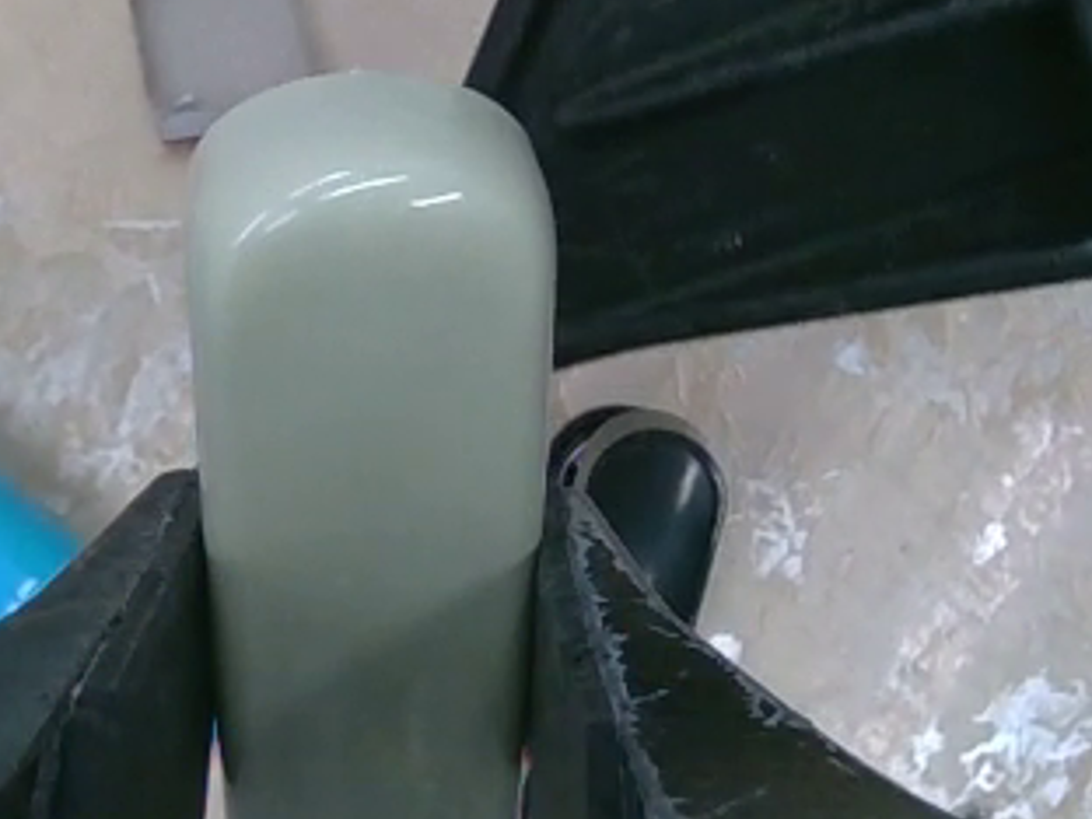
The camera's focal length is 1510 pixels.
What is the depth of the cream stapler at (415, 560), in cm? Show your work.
True size: about 2.6 cm
Edges: (208, 560), (533, 560)
Apparent size = 533 - 208 = 325 px
Depth = focal length * true size / apparent size = 1510 * 2.6 / 325 = 12.1 cm
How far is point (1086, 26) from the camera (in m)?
0.12
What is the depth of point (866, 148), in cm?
13.5
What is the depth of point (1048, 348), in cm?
36.6
